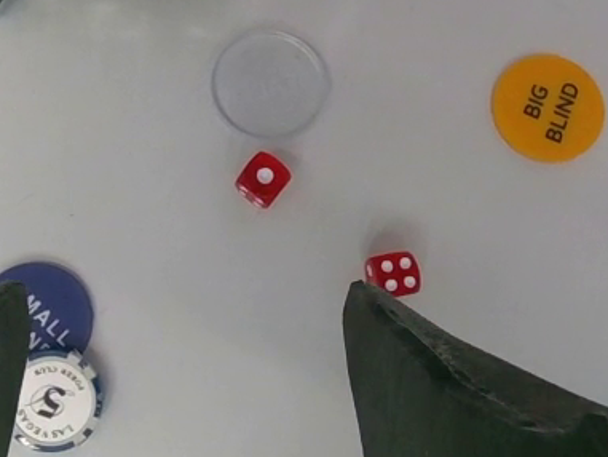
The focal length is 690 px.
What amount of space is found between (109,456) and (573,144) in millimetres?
238

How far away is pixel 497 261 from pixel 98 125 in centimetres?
18.0

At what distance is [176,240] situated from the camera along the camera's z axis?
0.938 ft

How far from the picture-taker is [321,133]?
304mm

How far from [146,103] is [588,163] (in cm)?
19.5

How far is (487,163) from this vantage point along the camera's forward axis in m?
0.315

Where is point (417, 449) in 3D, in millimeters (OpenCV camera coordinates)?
(16, 33, 107)

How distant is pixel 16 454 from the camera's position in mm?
261

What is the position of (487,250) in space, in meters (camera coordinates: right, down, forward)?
(0.076, 0.009, 0.309)

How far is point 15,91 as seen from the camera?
28.4cm

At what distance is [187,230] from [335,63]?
0.100 metres

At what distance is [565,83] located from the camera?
12.80 inches

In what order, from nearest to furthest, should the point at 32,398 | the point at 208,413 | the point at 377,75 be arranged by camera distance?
the point at 32,398, the point at 208,413, the point at 377,75

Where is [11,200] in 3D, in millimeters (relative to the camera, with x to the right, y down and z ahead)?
(-124, -12, 276)

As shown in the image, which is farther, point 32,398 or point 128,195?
point 128,195

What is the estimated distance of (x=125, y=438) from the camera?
270 mm

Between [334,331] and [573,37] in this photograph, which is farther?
[573,37]

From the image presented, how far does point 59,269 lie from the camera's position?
10.79 inches

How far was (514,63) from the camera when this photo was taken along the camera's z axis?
325 mm

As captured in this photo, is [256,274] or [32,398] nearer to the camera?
[32,398]

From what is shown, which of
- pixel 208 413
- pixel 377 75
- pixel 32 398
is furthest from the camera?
pixel 377 75

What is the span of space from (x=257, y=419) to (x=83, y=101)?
15.3 centimetres

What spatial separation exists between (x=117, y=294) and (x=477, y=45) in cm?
19.5
